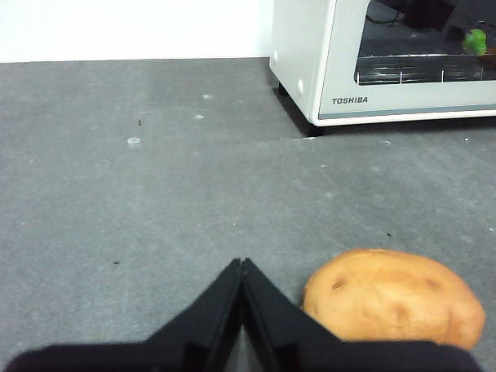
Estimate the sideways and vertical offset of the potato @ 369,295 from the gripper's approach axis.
Move the gripper 6.7 cm to the right and 4.7 cm down.
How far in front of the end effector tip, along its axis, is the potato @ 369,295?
Around 6.0 cm to go.
